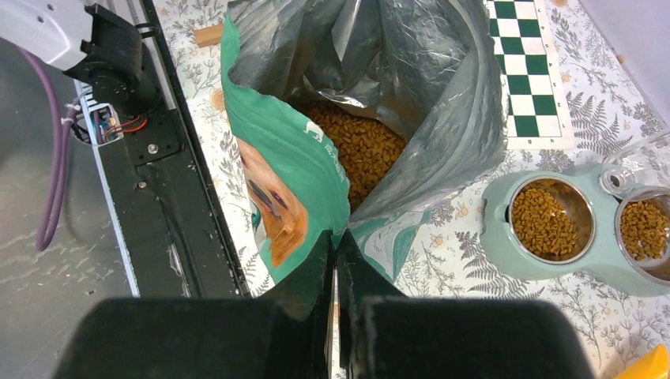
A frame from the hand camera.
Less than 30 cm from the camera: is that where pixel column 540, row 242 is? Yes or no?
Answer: no
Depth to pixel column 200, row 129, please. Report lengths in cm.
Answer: 51.2
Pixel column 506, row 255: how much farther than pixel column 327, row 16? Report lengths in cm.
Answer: 28.9
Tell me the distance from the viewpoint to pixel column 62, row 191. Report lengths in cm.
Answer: 47.7
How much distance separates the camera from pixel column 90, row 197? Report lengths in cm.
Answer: 47.7
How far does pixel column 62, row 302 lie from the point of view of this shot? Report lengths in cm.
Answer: 44.0
